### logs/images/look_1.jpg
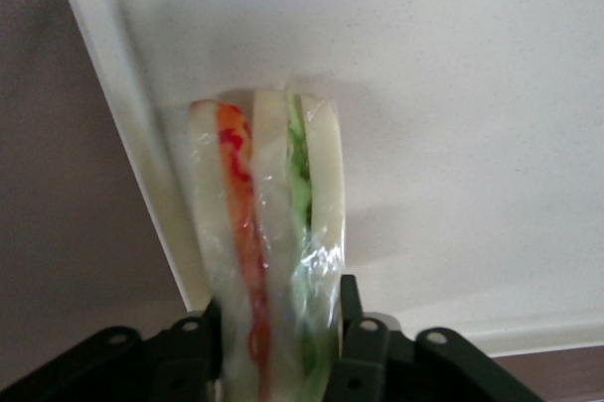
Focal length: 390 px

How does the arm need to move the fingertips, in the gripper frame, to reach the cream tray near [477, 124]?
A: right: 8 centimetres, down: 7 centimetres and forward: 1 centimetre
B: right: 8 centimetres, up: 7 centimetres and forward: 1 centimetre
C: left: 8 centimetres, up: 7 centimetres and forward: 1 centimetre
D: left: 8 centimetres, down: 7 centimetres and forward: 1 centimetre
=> B
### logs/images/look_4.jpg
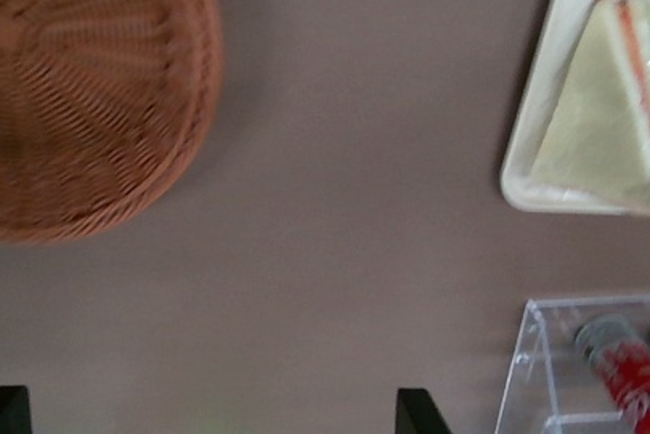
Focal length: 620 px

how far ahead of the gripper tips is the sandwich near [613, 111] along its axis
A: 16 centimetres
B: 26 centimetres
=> B
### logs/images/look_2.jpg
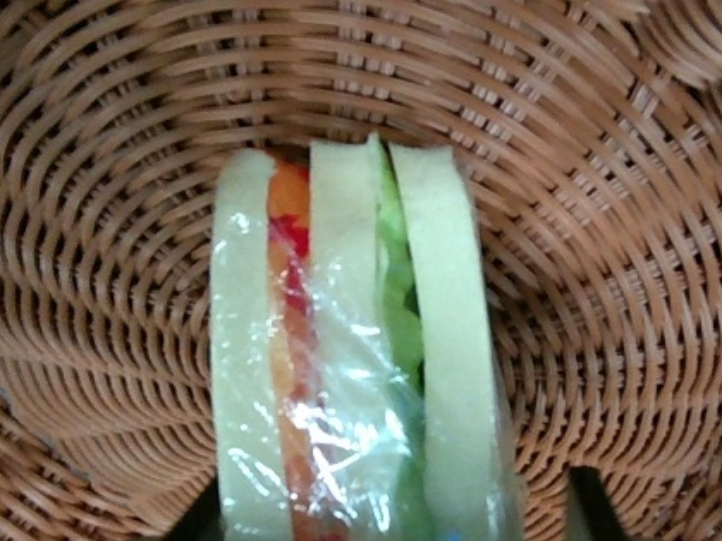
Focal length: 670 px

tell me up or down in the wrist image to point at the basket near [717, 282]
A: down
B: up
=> B
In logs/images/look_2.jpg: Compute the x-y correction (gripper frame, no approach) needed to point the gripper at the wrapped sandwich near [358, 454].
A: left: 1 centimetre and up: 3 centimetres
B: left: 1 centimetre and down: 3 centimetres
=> A
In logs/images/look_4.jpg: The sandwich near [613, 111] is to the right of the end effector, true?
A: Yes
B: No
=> A
